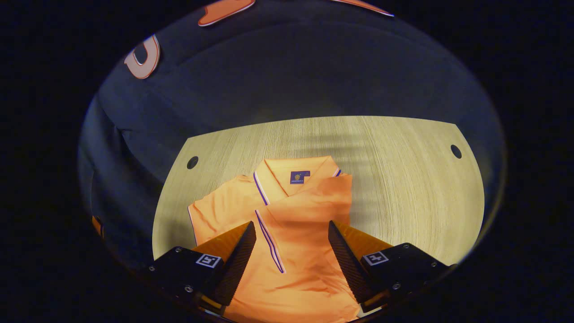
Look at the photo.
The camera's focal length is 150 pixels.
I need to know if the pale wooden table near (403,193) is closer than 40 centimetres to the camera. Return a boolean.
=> True
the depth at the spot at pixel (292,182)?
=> Approximately 28.0 centimetres
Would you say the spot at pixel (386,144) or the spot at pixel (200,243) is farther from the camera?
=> The spot at pixel (386,144)
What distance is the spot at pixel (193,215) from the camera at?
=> Approximately 27.3 centimetres
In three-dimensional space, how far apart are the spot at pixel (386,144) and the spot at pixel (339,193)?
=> Approximately 18.7 centimetres
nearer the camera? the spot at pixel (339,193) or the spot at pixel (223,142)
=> The spot at pixel (339,193)
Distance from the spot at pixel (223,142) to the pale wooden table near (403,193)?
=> Approximately 49.8 centimetres
